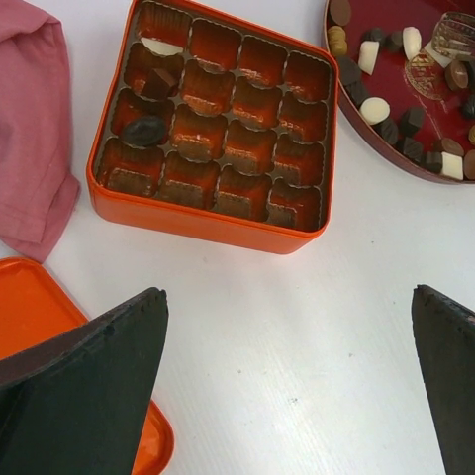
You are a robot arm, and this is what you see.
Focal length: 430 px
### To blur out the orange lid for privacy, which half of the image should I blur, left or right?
left

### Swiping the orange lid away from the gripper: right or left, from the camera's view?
left

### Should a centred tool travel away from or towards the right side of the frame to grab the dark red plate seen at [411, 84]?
towards

